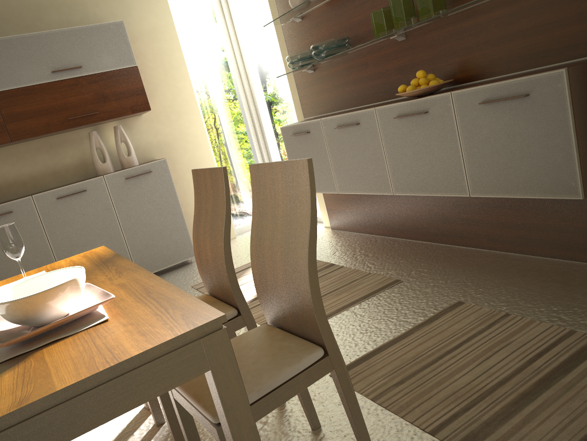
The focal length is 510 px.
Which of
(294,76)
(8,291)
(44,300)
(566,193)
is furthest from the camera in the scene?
(294,76)

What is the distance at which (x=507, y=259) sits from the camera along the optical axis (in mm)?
3009

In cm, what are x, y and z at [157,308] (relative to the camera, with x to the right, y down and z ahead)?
(-33, 21, 122)

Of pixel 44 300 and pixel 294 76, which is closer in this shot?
pixel 44 300

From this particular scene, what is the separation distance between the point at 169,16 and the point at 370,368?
4074 millimetres

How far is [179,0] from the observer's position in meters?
5.08

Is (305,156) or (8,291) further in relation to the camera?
(305,156)

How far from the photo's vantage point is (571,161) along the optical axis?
7.26ft

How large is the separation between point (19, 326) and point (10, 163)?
11.6ft

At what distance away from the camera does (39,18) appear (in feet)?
14.3

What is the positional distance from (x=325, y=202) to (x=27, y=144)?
265 centimetres

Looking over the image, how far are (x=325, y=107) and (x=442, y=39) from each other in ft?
4.43

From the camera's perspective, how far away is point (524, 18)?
2.54 metres

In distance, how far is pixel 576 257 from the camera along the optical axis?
2.72m

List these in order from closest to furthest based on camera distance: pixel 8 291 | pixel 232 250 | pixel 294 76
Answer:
pixel 8 291
pixel 294 76
pixel 232 250

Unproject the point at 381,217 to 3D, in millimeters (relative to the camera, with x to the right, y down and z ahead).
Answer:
(698, -20, 4034)

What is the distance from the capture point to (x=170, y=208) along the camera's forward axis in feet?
15.4

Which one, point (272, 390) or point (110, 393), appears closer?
point (110, 393)

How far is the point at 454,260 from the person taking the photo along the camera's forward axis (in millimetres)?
3209

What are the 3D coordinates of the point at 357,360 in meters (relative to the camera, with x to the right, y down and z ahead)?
(0.29, 0.64, 2.31)

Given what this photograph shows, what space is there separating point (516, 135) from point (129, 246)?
132 inches

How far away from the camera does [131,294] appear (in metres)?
1.40

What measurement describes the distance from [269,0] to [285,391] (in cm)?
385
